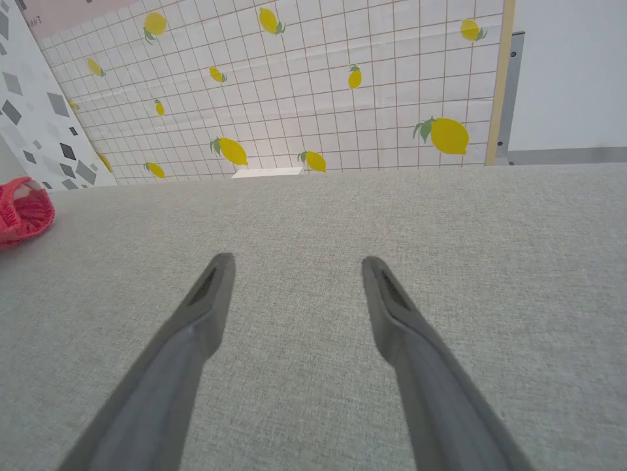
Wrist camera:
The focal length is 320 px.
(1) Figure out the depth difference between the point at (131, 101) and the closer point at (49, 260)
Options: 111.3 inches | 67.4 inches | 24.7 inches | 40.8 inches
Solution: 24.7 inches
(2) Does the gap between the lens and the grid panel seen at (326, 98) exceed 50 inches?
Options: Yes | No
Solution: No
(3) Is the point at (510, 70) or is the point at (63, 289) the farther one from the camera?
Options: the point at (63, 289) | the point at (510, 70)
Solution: the point at (510, 70)
